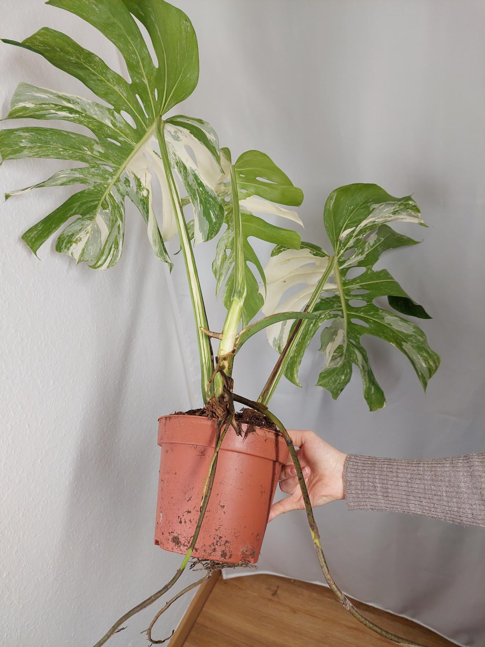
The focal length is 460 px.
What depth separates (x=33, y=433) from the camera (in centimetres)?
81

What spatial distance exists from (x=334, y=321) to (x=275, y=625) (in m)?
0.91

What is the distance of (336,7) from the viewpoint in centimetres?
110

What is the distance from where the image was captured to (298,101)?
3.90 ft

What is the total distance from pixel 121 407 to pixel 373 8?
1.11 metres

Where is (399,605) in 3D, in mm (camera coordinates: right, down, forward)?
(469, 840, 1367)

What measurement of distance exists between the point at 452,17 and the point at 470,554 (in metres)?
1.33

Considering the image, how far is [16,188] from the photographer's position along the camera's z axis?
78 cm

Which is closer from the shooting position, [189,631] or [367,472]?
[367,472]

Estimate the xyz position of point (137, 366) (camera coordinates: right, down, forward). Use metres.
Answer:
(-0.26, 0.11, 1.15)

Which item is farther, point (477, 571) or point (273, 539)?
point (273, 539)

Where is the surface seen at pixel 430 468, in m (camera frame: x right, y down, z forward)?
(0.33, 0.26, 0.81)

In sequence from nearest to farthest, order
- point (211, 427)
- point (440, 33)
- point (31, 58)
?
point (211, 427) < point (31, 58) < point (440, 33)

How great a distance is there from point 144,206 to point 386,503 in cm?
72

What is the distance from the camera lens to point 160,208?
4.20 feet

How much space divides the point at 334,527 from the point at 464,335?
71cm

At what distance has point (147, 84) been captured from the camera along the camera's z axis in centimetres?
72

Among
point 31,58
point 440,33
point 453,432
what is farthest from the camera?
point 453,432

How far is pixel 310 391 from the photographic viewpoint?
1383mm

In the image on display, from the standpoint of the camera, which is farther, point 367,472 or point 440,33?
point 440,33

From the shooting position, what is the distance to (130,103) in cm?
74

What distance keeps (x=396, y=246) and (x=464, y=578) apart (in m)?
0.93

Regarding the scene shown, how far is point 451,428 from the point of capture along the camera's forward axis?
1.23 m
